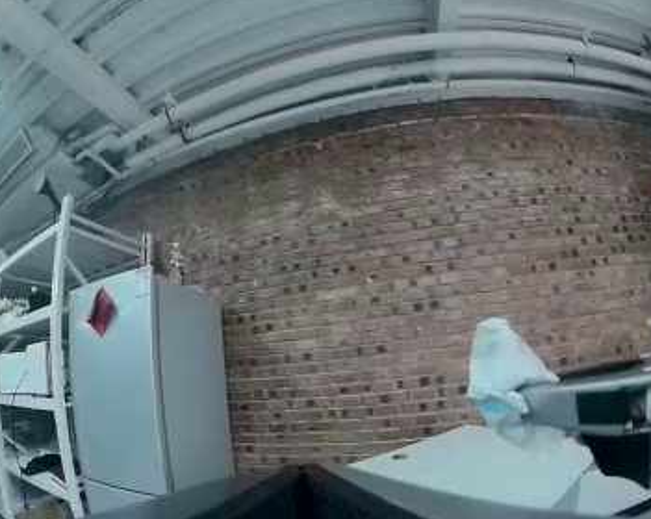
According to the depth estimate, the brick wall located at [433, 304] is 1246 millimeters from the camera.
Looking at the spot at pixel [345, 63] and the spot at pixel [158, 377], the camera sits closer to the spot at pixel [158, 377].
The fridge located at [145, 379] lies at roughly 731 millimeters from the camera.
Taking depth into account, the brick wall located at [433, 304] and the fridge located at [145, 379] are 1202 millimeters apart.
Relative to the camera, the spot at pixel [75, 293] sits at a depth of 847 millimeters.
